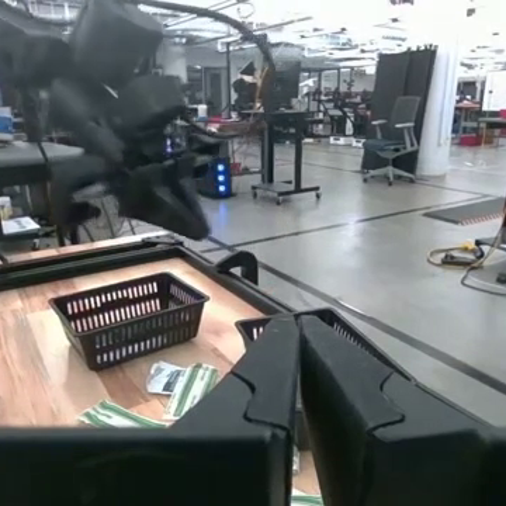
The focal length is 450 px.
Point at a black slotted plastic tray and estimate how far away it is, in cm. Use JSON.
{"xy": [110, 308], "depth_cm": 58.2}
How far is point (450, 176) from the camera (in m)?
5.281
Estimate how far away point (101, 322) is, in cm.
57.6
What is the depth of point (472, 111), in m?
4.921
